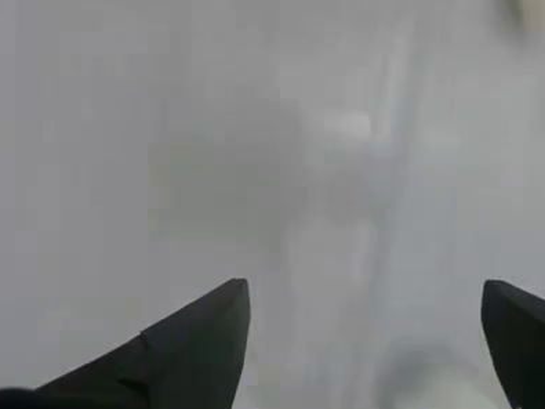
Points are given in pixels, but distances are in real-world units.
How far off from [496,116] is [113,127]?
6.87 inches

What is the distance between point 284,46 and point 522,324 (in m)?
0.156

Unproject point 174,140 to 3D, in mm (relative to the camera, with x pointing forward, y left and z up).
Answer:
(205, 43, 28)

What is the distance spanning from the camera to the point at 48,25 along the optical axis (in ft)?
0.653

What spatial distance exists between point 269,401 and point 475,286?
0.119m

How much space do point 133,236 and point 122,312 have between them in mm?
37

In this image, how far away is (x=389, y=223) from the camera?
21.0 centimetres

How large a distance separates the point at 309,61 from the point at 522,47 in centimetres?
10.0

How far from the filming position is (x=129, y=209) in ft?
0.688

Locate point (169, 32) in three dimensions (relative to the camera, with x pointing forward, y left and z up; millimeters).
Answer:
(199, 43, 73)

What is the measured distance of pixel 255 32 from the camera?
198mm

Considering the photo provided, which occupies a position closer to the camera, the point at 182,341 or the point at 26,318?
the point at 182,341

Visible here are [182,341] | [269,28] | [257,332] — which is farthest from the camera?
[257,332]

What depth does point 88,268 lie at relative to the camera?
0.701ft

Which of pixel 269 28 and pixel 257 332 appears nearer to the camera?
pixel 269 28

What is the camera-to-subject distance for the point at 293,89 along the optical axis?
0.201 meters

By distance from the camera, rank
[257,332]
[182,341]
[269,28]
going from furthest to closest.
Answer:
[257,332] → [269,28] → [182,341]

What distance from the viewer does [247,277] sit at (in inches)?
8.42

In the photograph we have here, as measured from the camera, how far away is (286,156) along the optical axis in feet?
0.675

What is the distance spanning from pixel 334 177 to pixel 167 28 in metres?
0.097

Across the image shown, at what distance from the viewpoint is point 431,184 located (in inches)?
8.14

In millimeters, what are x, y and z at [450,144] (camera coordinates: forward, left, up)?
(204, -84, 28)
